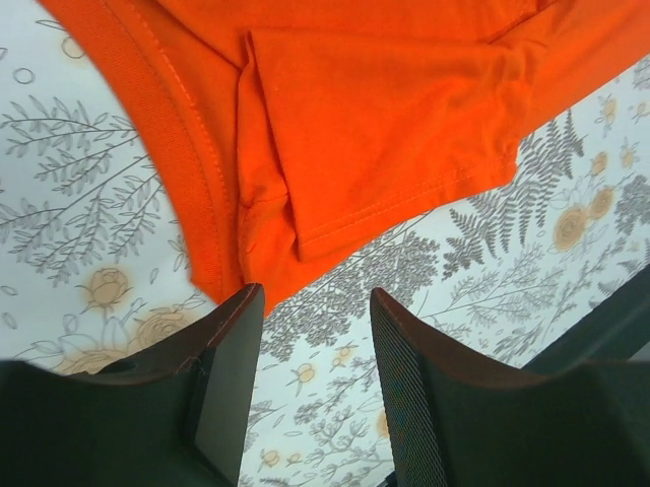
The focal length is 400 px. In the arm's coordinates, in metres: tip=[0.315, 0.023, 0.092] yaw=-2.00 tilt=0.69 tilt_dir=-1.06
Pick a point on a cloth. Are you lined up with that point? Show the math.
Cloth: pixel (303, 126)
Going straight down, the gripper lands at: (260, 245)
Offset right in the image ≈ 0.024 m
Offset up in the image ≈ 0.058 m
Image right, in the arm's axes = (cos(yaw), sin(yaw)) = (cos(-2.00), sin(-2.00)) = (-0.416, -0.909)
Image up, in the arm's axes = (-sin(yaw), cos(yaw)) = (0.909, -0.416)
Move = offset right × image right + offset up × image up = 0.024 × (-0.416, -0.909) + 0.058 × (0.909, -0.416) = (0.043, -0.046) m
Goal = tip + move = (0.315, 0.023) + (0.043, -0.046) = (0.358, -0.023) m
Length of the move = √(0.043² + (-0.046)²) = 0.063 m
Lined up (within 0.02 m)? 0.063 ≥ 0.02, so no
